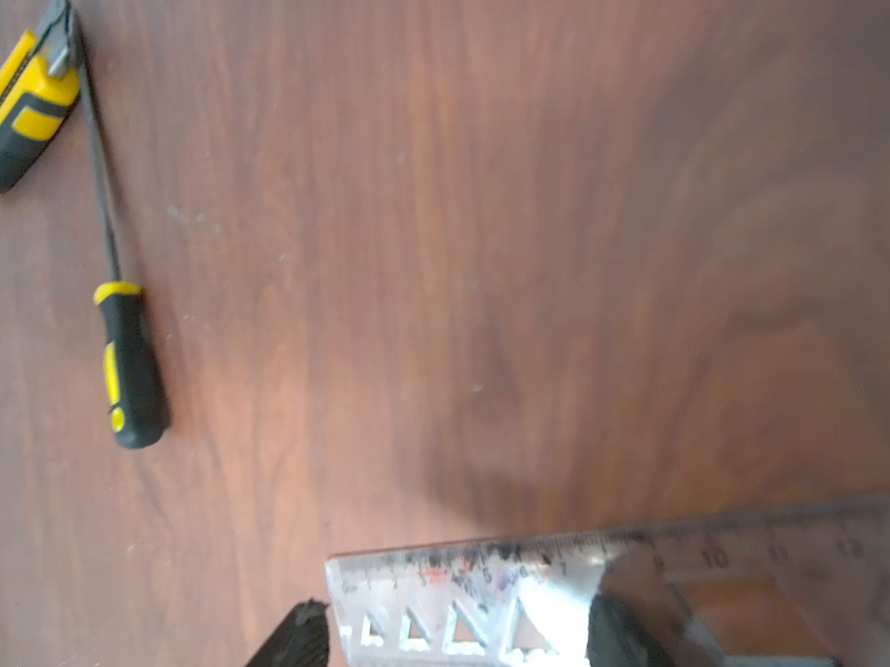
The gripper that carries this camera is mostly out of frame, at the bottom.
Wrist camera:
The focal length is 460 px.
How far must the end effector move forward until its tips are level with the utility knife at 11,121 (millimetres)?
That'd be 159 millimetres.
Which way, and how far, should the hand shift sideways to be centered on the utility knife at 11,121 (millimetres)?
Estimate: 199 millimetres to the left.
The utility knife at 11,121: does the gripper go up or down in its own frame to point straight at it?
The gripper should go up.
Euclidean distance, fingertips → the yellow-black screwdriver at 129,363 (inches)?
Around 6.4 inches to the yellow-black screwdriver at 129,363.
